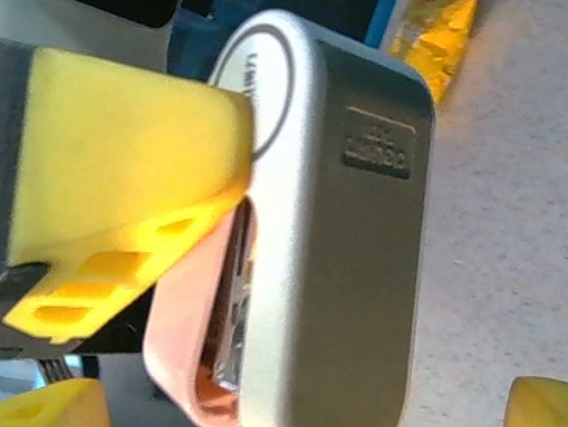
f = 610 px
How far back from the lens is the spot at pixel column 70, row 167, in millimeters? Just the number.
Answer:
87
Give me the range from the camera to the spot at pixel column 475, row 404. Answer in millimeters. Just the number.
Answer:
380
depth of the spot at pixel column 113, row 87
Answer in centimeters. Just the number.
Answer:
8.7
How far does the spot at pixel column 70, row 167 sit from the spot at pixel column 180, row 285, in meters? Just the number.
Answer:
0.028
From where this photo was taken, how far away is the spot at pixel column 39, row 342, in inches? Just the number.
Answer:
4.6
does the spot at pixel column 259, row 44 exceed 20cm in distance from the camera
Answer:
No.
